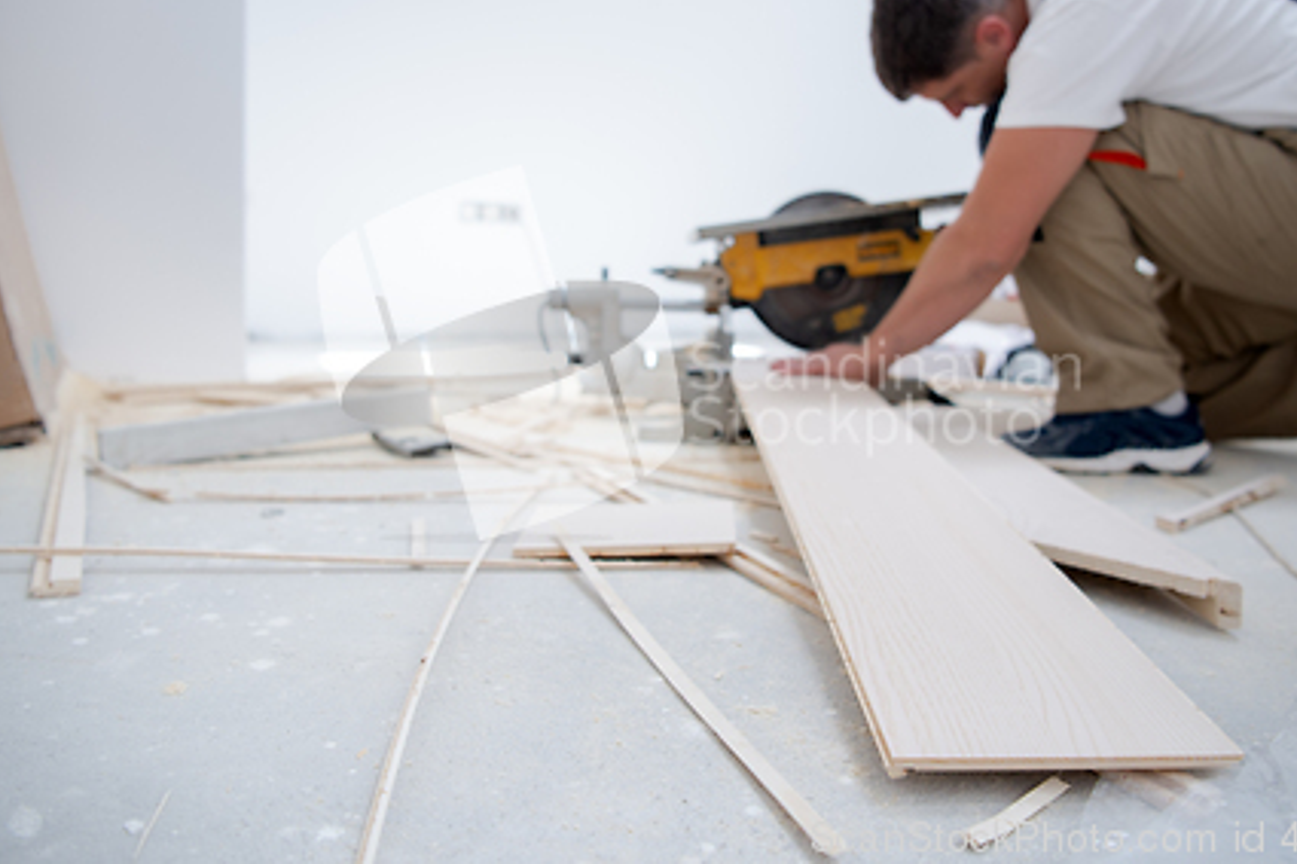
Quick one: depth of the sneaker at (1118, 441)? (in m)
Answer: 1.34 metres.
camera to the white t-shirt distance pls
(in m)
Answer: 1.26 metres.
What distance separates the point at (917, 322) from the camera? (in m)
Answer: 1.37 metres.
Depth check: which is nearer the camera, the point at (41, 87) or the wooden plank on floor at (956, 602)?
Answer: The wooden plank on floor at (956, 602).
What distance separates the point at (90, 163) from the camera? (in m)
Answer: 1.62 metres.
